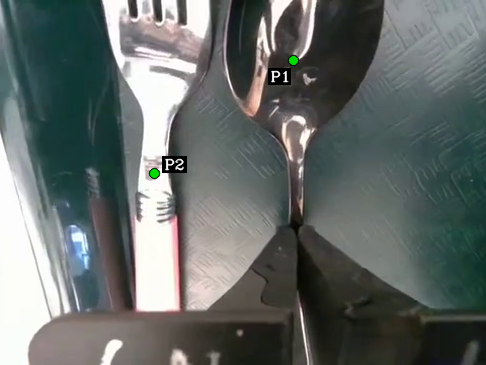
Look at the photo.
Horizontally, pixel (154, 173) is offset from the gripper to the left.
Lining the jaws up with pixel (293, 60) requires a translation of 0.2 centimeters to the left and 5.7 centimeters up.
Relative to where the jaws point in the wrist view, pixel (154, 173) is 2.3 centimeters up.
